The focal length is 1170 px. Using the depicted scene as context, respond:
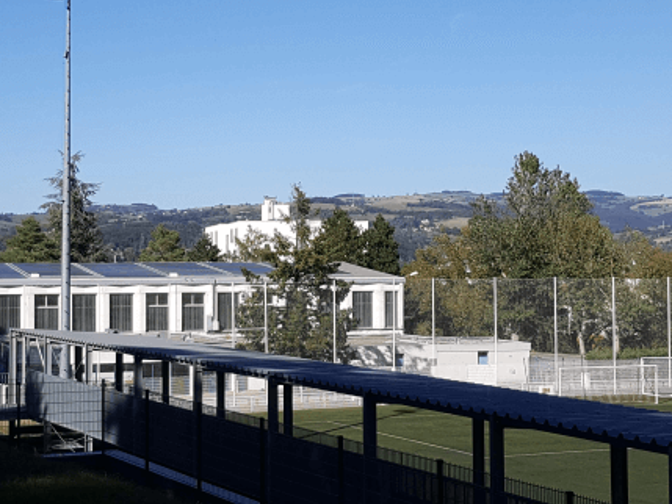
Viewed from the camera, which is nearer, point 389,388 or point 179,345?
point 389,388

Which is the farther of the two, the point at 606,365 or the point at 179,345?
the point at 606,365

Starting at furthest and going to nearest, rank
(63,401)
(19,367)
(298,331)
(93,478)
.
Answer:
(298,331)
(19,367)
(63,401)
(93,478)

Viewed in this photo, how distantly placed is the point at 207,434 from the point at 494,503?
5.81m

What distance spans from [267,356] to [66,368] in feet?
29.0

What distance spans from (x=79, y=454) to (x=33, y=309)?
3430 centimetres

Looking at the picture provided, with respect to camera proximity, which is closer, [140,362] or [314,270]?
[140,362]

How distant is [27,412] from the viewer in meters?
24.3

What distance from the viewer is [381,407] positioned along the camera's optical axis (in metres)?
44.5

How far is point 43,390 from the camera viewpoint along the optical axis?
2282cm

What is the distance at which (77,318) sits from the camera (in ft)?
176

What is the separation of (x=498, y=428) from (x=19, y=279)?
43627 millimetres

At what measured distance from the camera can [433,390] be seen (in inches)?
567

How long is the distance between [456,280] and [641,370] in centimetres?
967

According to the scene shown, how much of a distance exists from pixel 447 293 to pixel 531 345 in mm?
4531

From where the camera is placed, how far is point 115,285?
54.9m

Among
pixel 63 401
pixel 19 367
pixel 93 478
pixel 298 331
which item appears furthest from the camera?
pixel 298 331

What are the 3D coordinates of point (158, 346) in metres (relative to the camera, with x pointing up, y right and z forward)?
(-1.74, -3.24, 21.41)

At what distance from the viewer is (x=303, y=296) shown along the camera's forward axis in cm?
5201

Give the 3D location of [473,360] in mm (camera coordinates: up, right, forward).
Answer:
(-4694, 5930, 51266)

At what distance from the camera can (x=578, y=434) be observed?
445 inches

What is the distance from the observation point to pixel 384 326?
61941 mm

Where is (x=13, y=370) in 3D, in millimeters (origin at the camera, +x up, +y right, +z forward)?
(-2846, -7746, 27873)
